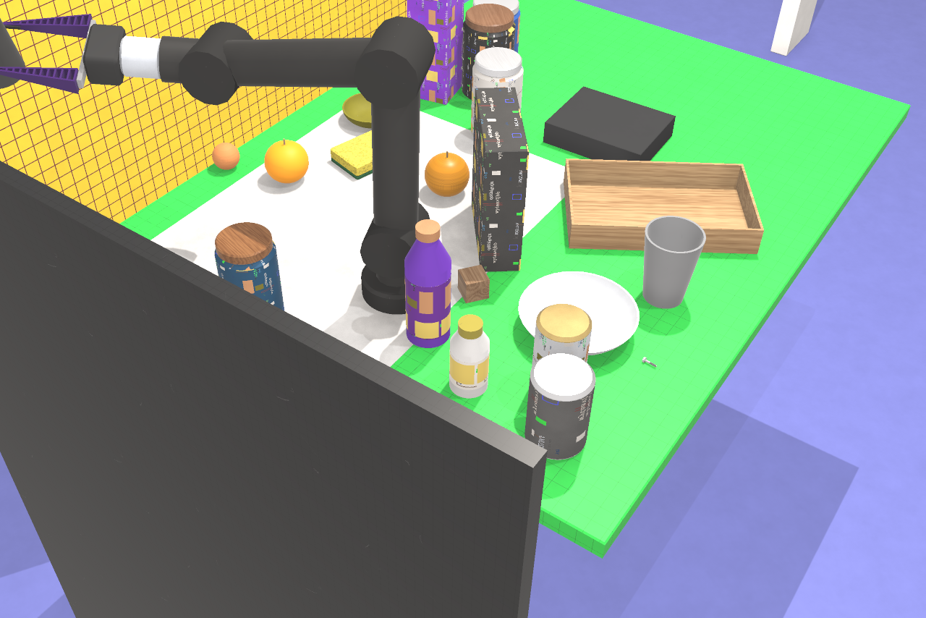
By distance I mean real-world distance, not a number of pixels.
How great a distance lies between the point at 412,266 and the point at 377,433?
43.7cm

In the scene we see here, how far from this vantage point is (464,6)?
2.038 metres

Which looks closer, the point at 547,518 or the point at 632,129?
the point at 547,518

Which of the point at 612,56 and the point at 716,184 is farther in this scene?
the point at 612,56

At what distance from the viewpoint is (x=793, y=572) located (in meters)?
2.128

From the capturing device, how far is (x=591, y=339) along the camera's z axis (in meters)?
1.327

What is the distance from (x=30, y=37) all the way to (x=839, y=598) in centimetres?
184.0

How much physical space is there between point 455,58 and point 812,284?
1514 mm

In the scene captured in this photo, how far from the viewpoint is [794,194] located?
1582 millimetres

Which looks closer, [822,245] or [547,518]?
[547,518]

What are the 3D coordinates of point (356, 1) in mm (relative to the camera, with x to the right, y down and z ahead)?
(-225, -648, 2118)

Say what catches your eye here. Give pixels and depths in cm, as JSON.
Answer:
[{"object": "box", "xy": [608, 127], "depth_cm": 164.1}, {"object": "tray", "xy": [655, 190], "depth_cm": 157.6}]

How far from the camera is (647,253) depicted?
4.380 feet

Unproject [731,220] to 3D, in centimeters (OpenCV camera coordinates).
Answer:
(40.7, -13.4, 152.4)

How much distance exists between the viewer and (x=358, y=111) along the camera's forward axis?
1.727 meters

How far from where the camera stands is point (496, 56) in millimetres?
1598

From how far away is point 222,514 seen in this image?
3.676 feet

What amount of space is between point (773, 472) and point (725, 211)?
99.7cm
